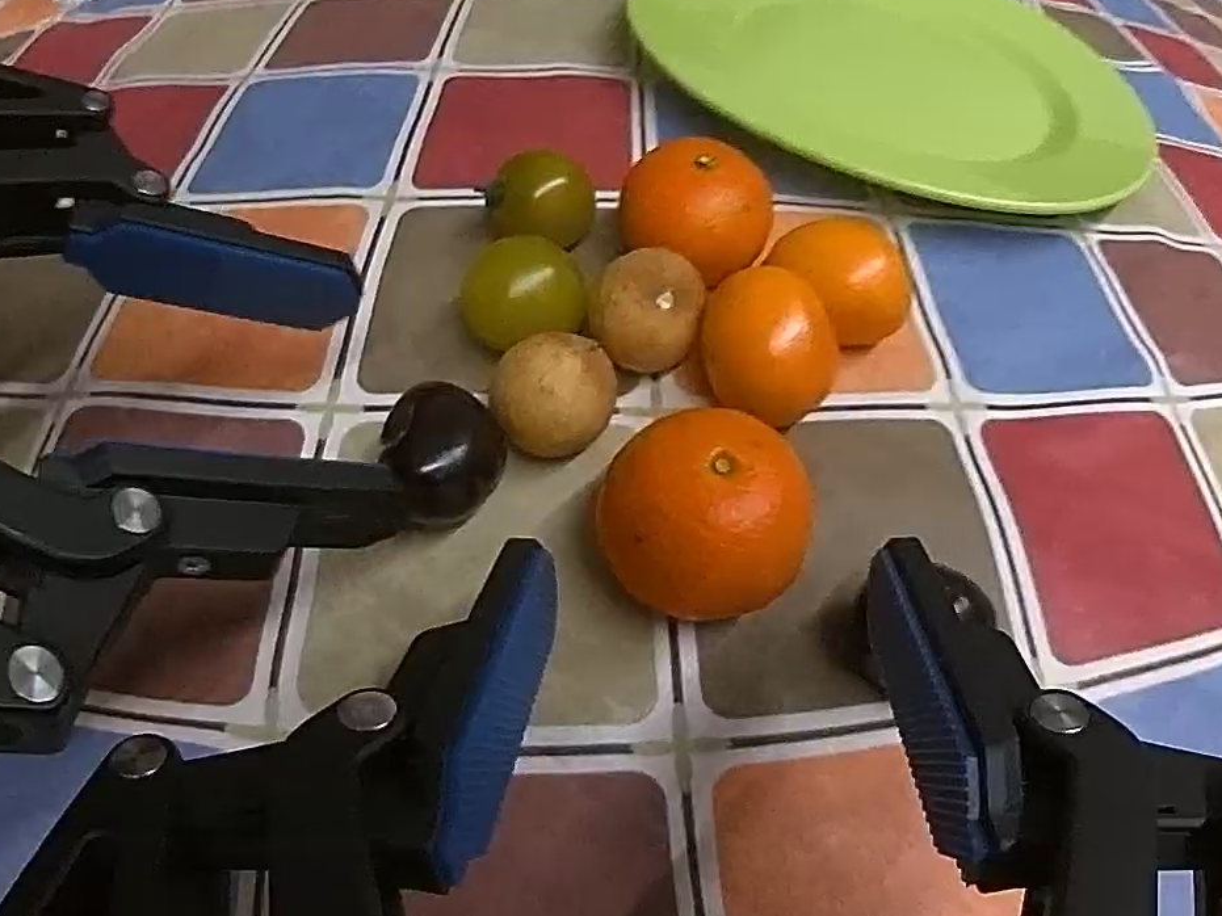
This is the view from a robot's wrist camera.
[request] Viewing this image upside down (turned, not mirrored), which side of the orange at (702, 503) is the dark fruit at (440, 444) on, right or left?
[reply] Right
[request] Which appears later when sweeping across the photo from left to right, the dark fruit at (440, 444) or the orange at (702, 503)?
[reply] The orange
